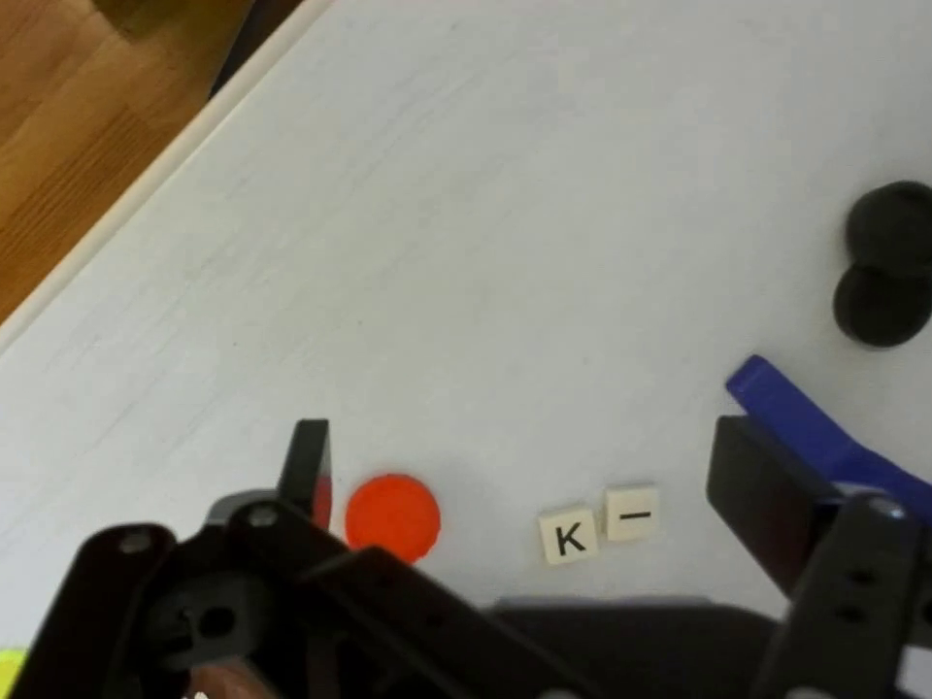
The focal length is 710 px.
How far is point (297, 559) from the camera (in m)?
0.101
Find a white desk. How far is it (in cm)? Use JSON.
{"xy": [504, 244], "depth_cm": 22.0}
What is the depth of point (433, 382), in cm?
23.0
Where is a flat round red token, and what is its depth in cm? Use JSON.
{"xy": [393, 516], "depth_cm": 23.7}
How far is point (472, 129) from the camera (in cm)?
21.1
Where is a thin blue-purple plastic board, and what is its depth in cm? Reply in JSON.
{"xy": [819, 435], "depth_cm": 22.7}
